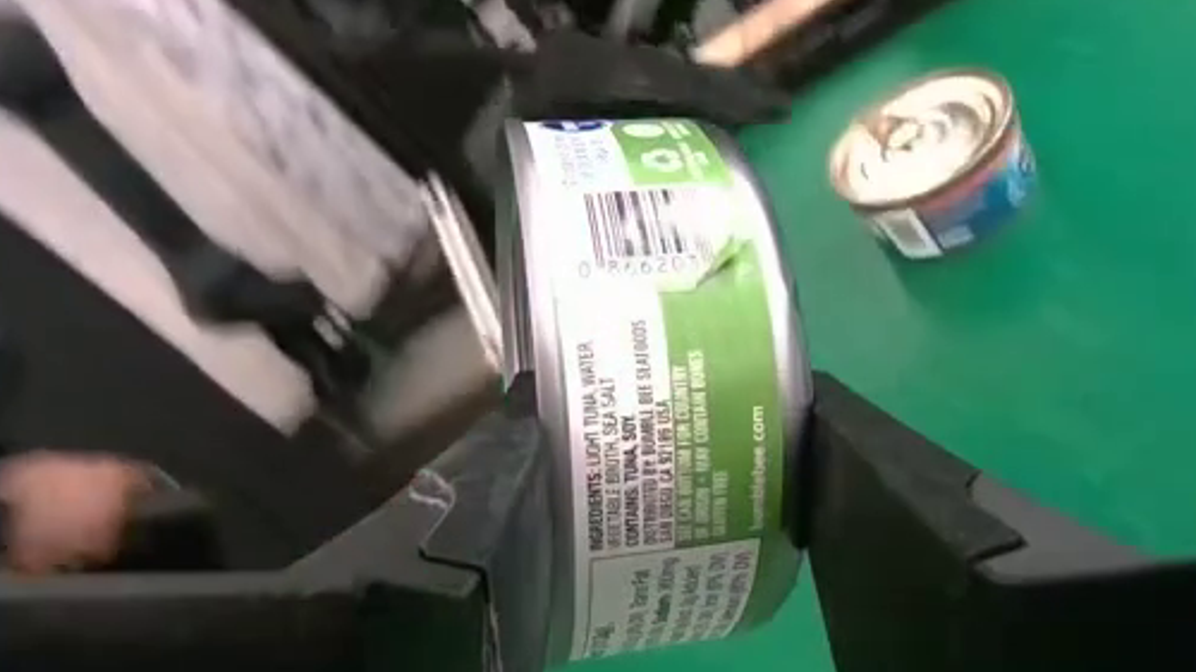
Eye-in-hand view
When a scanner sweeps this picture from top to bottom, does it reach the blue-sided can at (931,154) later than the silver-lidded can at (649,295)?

No.

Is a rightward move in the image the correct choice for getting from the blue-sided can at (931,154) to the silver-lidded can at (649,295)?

No.

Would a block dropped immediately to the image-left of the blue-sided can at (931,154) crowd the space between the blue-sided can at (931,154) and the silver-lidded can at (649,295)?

Yes.

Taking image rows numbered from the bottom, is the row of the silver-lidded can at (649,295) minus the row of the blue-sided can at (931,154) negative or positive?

Negative.

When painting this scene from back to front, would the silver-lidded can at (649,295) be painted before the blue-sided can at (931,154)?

No.

